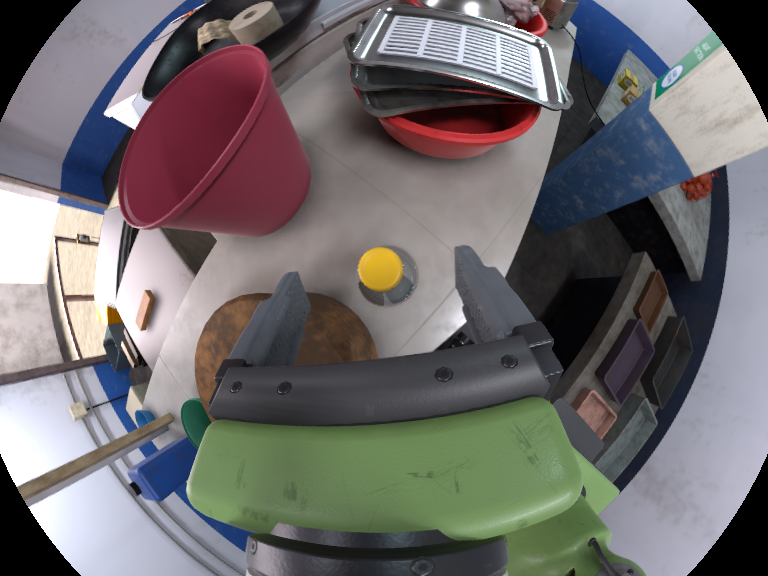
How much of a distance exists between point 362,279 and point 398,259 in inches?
1.11

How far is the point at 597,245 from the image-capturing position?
1.101m

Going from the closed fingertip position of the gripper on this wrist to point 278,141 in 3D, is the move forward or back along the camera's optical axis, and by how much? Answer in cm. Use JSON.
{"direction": "forward", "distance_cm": 8.8}

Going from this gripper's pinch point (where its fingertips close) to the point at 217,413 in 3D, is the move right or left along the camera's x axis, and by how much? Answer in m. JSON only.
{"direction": "left", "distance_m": 0.044}

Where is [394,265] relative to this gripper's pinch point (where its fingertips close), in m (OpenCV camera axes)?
(0.011, -0.009, 0.018)

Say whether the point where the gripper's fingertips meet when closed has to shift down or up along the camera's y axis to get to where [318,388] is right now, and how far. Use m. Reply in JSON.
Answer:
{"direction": "down", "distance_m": 0.033}

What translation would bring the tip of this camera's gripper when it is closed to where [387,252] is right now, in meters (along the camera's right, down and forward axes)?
(0.006, -0.018, 0.018)

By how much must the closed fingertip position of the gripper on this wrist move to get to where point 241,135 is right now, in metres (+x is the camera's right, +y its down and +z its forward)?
(-0.123, -0.130, 0.017)

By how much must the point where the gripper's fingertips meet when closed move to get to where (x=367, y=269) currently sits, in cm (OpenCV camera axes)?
(-0.7, -0.7, 1.9)

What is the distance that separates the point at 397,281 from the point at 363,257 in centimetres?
2.9

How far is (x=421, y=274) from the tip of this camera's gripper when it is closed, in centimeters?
23.9

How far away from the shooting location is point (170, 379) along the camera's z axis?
42.4 centimetres

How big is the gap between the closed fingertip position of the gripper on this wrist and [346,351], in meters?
0.113

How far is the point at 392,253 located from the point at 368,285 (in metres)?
0.027

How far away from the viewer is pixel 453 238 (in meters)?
0.381

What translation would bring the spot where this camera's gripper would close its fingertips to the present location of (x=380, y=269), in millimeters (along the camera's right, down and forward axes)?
(1, -7, 18)

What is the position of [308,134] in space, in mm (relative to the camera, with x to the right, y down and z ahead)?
(-143, -290, 401)

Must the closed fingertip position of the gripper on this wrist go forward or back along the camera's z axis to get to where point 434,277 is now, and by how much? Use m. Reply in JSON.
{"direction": "forward", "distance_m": 0.229}

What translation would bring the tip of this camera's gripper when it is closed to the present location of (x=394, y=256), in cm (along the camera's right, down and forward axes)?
(1.1, -1.5, 1.8)

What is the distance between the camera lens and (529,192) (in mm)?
371
